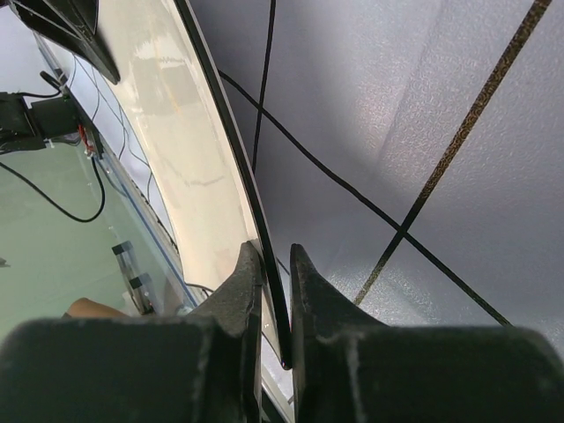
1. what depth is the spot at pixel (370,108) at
about 10.7 cm
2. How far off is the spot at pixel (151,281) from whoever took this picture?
about 72.1 cm
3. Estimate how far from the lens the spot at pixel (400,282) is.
about 12.7 cm
